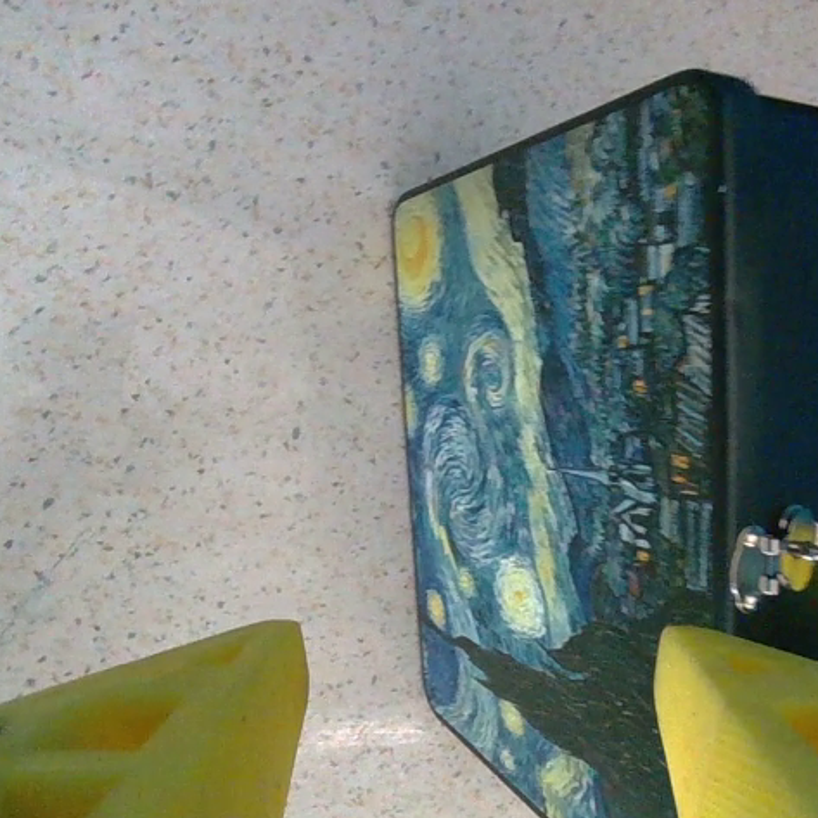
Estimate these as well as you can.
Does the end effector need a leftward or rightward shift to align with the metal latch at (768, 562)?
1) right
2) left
1
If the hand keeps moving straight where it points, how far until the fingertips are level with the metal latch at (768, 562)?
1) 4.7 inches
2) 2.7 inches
2
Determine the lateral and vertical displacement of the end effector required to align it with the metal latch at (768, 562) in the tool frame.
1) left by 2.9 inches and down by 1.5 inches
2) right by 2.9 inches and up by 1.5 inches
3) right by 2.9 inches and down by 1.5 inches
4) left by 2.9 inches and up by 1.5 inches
3
